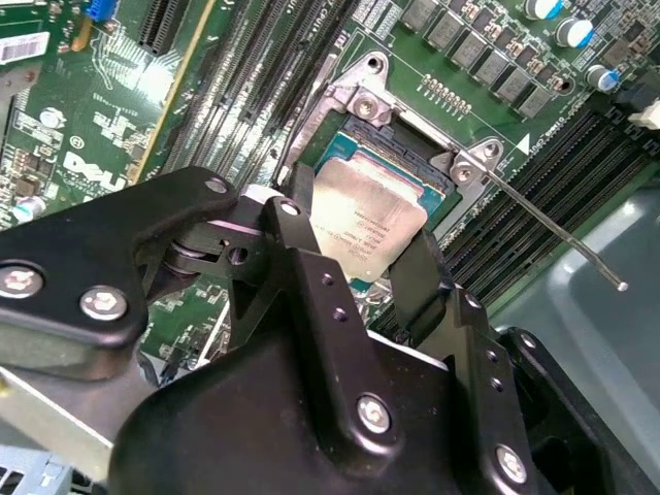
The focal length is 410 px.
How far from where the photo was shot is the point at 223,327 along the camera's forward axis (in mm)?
215

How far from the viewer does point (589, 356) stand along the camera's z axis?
15.5 cm

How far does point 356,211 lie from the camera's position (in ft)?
0.475

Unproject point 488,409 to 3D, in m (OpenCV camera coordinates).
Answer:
(0.030, 0.031, 0.076)

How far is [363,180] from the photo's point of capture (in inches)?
5.46

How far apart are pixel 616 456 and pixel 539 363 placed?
0.085ft

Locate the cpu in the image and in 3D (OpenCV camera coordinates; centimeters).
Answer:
(366, 219), at (1.4, -0.9, 14.6)

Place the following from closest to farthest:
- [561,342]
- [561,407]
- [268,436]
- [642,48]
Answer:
1. [268,436]
2. [561,407]
3. [642,48]
4. [561,342]

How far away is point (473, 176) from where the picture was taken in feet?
0.524

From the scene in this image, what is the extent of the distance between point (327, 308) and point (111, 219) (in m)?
0.044

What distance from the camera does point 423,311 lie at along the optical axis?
0.427 feet

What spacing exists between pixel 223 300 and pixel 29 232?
0.143 metres

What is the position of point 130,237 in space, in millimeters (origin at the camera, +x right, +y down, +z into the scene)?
(-37, -1, 75)

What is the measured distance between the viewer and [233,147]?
15.9 centimetres

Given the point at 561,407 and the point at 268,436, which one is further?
the point at 561,407

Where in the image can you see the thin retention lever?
[557,232]

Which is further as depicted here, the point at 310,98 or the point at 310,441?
the point at 310,98

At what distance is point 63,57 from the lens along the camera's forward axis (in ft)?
0.474

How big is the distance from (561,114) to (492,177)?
3.4 centimetres
